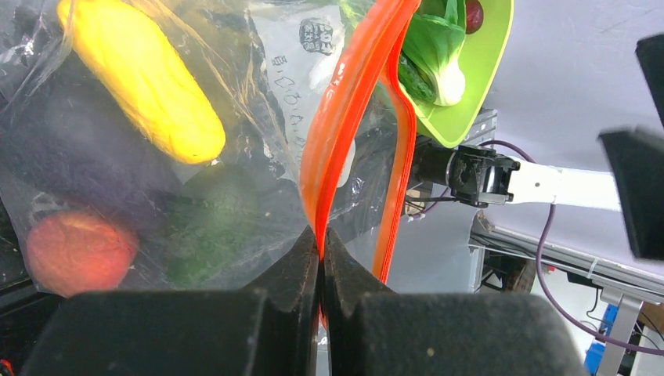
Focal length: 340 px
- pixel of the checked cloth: Not visible
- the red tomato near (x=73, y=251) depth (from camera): 23.0 cm
